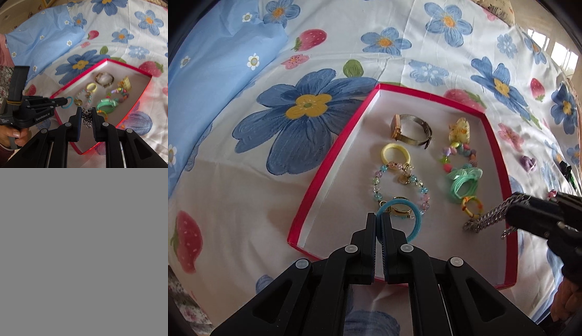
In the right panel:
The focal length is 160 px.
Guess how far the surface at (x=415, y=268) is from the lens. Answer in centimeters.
Approx. 6.4 centimeters

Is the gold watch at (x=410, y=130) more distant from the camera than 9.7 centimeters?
Yes

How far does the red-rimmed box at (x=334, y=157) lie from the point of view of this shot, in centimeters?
Approx. 16.8 centimeters

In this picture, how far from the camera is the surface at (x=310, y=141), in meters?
Approx. 0.194 meters

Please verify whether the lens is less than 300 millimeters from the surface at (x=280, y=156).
Yes

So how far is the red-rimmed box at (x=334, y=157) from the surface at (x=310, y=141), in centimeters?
Approx. 5.6 centimeters

